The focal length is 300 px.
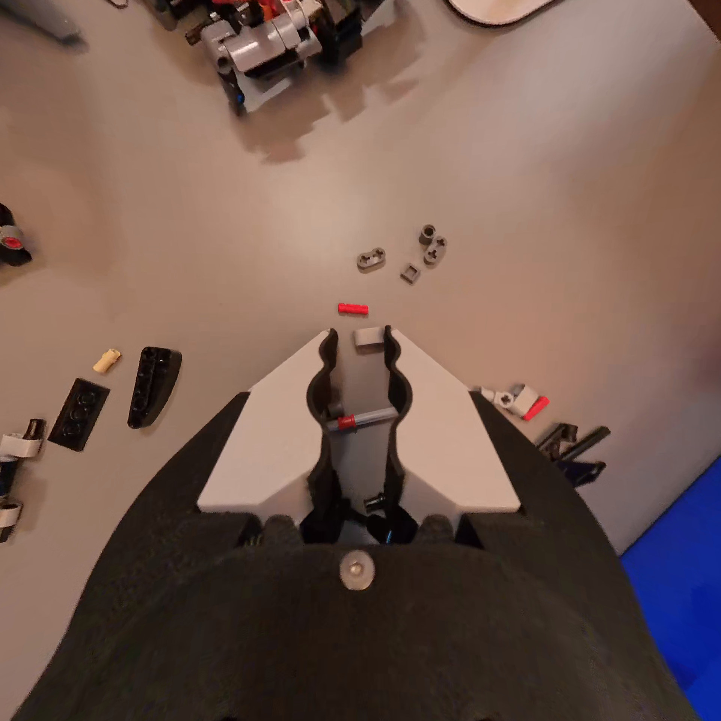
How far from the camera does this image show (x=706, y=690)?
92mm

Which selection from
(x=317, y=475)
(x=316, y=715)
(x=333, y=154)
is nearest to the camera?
(x=316, y=715)

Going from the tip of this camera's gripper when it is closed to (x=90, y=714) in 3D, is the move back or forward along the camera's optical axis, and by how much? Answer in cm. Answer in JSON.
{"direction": "back", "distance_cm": 11.6}

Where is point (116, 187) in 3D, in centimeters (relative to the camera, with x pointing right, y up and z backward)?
(-13.0, 9.2, -16.0)

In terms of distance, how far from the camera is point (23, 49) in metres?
0.165

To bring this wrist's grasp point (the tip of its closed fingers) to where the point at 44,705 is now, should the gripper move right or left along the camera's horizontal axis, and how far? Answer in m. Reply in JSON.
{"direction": "left", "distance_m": 0.042}

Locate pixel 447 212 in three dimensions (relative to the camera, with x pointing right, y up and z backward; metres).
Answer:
(0.047, 0.080, -0.164)

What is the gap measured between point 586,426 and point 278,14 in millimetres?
255

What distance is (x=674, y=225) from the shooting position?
0.542ft

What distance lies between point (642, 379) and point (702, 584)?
88mm

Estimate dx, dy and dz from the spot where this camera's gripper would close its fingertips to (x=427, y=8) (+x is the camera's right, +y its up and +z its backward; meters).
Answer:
(0.038, 0.187, -0.021)

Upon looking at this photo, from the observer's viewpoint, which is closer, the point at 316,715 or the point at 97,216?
the point at 316,715

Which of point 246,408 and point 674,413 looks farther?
point 674,413

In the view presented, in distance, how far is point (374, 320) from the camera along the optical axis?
15.8cm

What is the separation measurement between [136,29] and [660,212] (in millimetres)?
307

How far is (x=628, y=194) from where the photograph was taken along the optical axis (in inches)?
6.56

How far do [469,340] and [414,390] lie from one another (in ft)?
0.254

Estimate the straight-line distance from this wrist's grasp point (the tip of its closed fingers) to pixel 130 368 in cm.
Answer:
11.8

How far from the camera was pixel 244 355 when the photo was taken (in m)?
0.155

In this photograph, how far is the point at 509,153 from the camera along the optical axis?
0.549ft

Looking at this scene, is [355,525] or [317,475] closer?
[317,475]

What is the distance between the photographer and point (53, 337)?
0.502 ft

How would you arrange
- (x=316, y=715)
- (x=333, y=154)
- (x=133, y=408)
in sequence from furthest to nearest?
1. (x=333, y=154)
2. (x=133, y=408)
3. (x=316, y=715)

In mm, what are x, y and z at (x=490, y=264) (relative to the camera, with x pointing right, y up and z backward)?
(69, 51, -162)

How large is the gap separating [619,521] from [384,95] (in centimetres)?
25.6

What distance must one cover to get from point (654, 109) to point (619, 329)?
129 millimetres

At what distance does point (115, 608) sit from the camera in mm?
48
